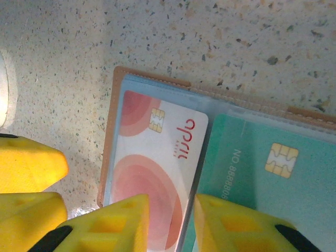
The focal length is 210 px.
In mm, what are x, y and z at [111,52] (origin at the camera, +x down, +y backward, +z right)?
(-52, -140, -39)

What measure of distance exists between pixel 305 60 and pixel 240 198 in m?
0.06

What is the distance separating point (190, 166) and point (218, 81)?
4.1cm

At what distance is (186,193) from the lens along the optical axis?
0.317ft

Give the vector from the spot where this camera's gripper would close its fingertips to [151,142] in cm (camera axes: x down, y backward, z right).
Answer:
(-2.7, -1.3, -1.0)

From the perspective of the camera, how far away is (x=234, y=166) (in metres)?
0.08

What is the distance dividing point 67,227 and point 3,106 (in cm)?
30.2

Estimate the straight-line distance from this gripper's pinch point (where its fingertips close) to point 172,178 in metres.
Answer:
0.01

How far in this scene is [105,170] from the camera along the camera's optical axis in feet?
0.50

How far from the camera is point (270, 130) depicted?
73 millimetres

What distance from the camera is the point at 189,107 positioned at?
92mm

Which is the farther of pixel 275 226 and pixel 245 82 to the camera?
pixel 245 82

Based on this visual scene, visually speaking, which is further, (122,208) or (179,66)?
(179,66)

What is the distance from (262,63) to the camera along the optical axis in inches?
3.26

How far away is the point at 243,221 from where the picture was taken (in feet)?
0.23

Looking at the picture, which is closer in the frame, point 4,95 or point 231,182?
point 231,182

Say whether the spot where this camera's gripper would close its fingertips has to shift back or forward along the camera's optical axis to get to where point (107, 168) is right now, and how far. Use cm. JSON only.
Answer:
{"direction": "forward", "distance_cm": 5.7}

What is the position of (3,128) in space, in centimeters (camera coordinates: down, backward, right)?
(0.1, -30.7, -25.0)

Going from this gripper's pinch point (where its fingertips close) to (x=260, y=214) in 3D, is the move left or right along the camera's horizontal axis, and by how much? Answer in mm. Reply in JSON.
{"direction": "right", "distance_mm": 30}

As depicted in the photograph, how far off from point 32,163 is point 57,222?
52 millimetres

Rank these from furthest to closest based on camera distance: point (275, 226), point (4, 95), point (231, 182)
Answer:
point (4, 95) → point (231, 182) → point (275, 226)

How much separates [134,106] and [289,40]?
7.7 cm

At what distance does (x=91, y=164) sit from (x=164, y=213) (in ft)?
0.28

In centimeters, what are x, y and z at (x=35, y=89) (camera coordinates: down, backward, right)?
(-4.2, -22.3, -14.5)

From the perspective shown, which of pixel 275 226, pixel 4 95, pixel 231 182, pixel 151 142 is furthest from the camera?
pixel 4 95

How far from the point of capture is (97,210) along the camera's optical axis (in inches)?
2.89

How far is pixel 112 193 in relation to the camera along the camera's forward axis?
131 mm
